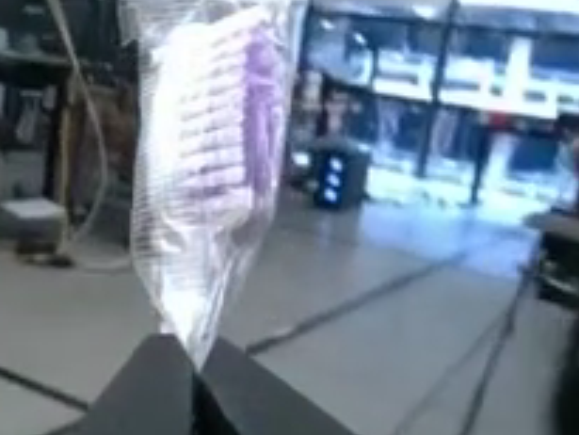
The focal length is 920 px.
* **the point at (326, 289) vs the point at (458, 207) nearer:** The point at (326, 289).
* **the point at (396, 235) observed depth:** 6.1 metres.
* **the point at (204, 261) to the point at (458, 207) straight line:** 6.2 metres.
* **camera range to the point at (204, 261):** 0.1 metres.
* **the point at (396, 235)–the point at (326, 289) distance:** 1.6 metres.
* **farther from camera (the point at (334, 292) vs the point at (100, 413)):** The point at (334, 292).
* **camera depth of the point at (193, 252):** 0.1 metres.
